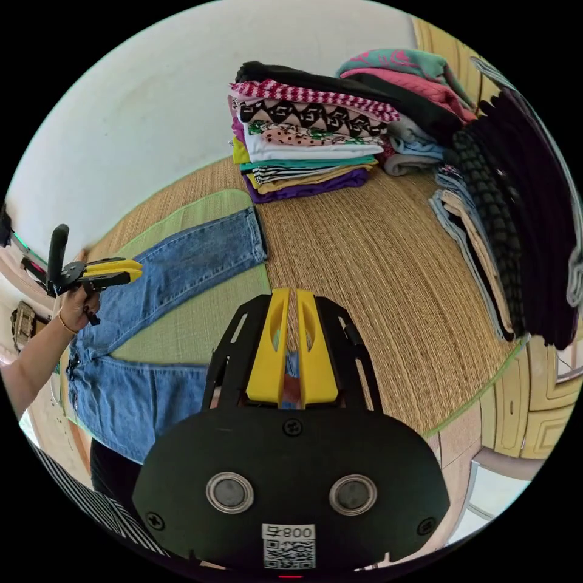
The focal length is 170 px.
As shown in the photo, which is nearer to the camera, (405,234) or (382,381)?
(382,381)

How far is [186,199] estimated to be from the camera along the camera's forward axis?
1.675ft

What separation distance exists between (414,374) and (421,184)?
0.572 m

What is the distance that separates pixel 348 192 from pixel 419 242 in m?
0.229

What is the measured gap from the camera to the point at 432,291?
27.7 centimetres

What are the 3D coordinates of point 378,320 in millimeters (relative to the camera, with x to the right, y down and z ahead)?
(152, 42, 278)

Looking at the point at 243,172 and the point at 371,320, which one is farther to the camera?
the point at 243,172

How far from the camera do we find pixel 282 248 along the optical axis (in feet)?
1.186

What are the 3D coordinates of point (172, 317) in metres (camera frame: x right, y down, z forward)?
(-0.286, 0.048, 0.337)

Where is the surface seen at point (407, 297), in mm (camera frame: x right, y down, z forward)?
(219, -1, 283)

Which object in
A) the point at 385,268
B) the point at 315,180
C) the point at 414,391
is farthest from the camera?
the point at 315,180

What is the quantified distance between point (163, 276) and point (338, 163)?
0.550 m

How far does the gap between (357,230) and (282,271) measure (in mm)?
198

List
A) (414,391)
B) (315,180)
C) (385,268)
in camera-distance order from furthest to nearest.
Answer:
1. (315,180)
2. (385,268)
3. (414,391)

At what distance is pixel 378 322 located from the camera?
0.278m

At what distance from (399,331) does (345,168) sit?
0.426m

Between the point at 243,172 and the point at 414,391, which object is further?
the point at 243,172

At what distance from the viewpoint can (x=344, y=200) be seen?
39.2cm

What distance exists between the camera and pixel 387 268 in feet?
1.015

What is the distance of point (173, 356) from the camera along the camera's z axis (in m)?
0.302

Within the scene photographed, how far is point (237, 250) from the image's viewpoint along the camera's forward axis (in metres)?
0.373

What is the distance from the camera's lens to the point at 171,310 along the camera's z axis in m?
0.345

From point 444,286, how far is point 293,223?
0.374 metres
